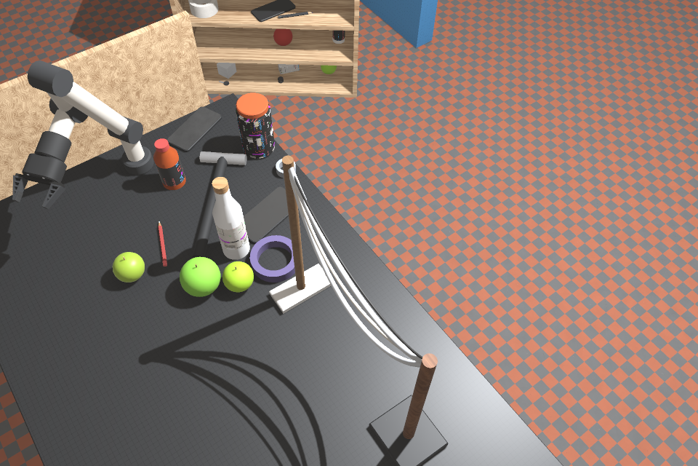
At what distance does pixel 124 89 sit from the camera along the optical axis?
173.6cm

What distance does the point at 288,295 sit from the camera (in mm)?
1311

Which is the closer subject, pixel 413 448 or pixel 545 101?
pixel 413 448

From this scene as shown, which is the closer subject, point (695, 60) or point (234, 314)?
point (234, 314)

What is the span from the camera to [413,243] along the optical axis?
218.9 cm

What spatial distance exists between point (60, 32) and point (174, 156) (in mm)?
1826

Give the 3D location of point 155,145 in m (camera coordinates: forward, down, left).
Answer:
(1.389, -0.195, 0.430)

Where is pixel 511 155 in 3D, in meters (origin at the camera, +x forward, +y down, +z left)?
(2.428, -0.302, -0.633)

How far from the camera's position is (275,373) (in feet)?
4.027

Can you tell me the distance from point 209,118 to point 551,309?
124.3 centimetres

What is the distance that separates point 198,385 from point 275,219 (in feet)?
1.353

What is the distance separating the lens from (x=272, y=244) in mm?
1386

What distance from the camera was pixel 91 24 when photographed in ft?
9.367

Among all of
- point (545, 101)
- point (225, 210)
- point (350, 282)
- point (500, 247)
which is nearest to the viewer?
point (350, 282)

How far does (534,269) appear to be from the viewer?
2135 millimetres

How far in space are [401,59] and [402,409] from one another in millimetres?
1916

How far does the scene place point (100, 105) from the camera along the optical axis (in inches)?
50.89

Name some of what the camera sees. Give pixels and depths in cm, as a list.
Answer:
- jar (255, 125): 144.5 cm
